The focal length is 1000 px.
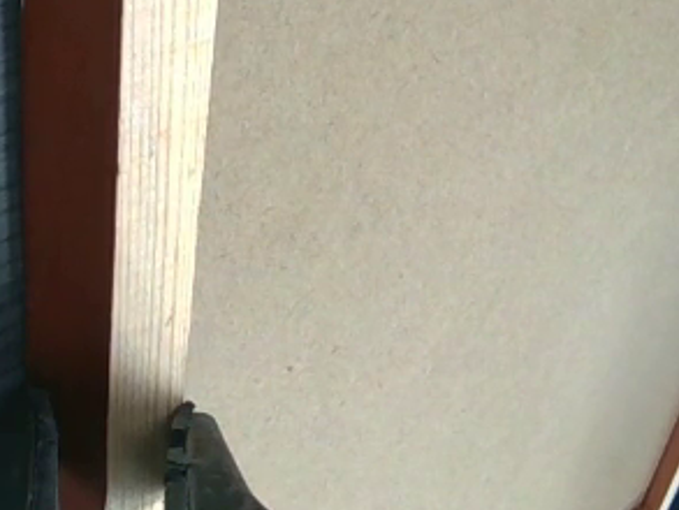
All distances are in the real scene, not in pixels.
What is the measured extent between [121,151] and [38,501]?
0.041 m

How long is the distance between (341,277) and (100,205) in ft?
0.259

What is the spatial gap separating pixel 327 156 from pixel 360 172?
0.038 feet

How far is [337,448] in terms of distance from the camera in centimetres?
22.0

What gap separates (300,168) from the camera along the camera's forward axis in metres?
0.167

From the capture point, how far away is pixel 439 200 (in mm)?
210

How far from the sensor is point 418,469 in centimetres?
26.1

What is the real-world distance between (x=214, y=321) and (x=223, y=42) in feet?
0.156

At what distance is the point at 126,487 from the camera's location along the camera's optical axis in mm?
137

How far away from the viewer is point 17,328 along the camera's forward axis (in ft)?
0.449

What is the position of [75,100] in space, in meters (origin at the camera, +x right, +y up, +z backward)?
(-0.031, 0.018, -0.116)

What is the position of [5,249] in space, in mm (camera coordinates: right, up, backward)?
(-45, 1, -129)

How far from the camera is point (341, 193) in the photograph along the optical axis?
7.12 inches

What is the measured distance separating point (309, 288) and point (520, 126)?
0.067 meters

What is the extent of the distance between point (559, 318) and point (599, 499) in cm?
15.1

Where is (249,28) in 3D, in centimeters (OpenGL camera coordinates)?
(-1.3, 3.2, -14.4)

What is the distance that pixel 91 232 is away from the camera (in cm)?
12.2

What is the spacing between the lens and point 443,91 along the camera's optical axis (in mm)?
194
